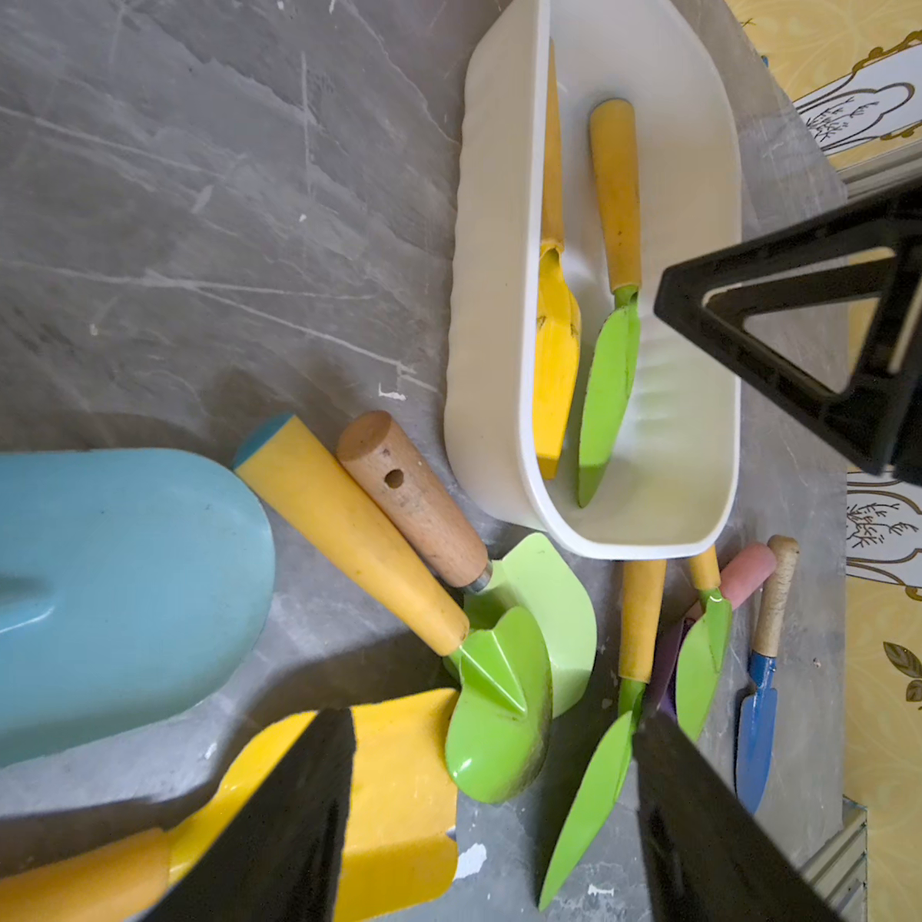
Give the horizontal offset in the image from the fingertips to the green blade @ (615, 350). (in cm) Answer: 6.8 cm right.
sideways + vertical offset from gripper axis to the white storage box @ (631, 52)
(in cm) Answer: 7.6 cm right, 13.8 cm up.
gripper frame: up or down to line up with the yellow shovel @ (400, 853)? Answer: Down.
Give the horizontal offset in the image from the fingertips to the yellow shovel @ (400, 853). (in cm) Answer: 3.0 cm left.
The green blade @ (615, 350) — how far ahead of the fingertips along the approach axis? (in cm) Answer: Around 19.1 cm.
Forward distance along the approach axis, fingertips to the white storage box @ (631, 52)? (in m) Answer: Around 0.258 m.
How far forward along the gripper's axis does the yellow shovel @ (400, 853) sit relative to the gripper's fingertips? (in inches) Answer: Around 1.7 in.
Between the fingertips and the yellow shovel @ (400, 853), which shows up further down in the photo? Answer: The yellow shovel @ (400, 853).
